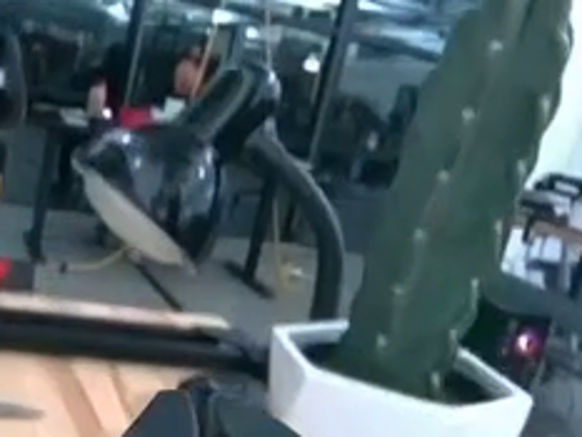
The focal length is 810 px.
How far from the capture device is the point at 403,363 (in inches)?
17.38

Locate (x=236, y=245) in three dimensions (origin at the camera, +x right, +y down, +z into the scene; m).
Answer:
(-0.344, 0.168, 4.947)

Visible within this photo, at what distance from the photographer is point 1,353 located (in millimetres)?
683

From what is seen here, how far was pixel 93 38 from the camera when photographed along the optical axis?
15.506 feet

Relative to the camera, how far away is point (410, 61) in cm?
547.4

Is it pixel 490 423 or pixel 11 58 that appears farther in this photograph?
pixel 11 58

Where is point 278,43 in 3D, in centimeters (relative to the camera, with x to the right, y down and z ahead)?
(-10.0, -105.4, 513.2)

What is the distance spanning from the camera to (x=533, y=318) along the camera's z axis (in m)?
3.51

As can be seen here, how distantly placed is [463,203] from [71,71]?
179.89 inches

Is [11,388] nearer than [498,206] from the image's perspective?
No

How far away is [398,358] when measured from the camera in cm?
44.1

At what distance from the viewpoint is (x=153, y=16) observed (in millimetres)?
4825

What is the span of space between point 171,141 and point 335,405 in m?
0.26

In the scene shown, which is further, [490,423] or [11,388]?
[11,388]

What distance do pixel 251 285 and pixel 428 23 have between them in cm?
206.7

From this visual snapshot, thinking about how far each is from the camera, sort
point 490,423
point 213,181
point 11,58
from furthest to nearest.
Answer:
point 213,181
point 11,58
point 490,423

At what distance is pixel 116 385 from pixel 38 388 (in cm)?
7.4

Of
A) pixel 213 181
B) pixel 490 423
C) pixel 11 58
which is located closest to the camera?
pixel 490 423

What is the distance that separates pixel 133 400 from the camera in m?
0.66

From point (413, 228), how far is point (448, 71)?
8.2 centimetres

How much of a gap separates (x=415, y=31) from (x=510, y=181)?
517.8 centimetres

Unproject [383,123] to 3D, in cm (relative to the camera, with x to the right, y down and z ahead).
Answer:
(55.9, -59.6, 548.5)

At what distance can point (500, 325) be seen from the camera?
3.45m
